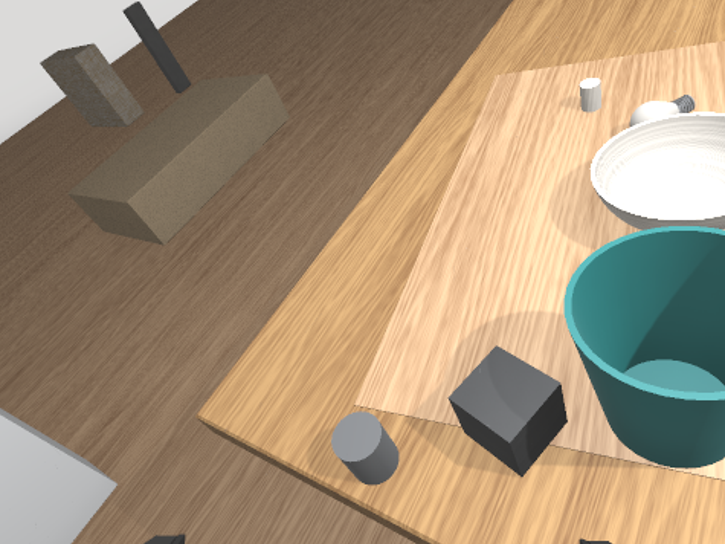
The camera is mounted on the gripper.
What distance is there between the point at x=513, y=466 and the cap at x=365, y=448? 77 mm
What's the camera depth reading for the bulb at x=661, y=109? 377 mm
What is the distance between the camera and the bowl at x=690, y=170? 354 mm
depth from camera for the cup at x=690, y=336 256 mm
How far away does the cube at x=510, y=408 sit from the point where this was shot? 247 mm
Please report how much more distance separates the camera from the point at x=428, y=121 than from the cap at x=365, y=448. 273 mm
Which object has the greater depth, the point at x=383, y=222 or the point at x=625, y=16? the point at x=625, y=16
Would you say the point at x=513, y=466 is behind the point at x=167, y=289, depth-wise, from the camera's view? no
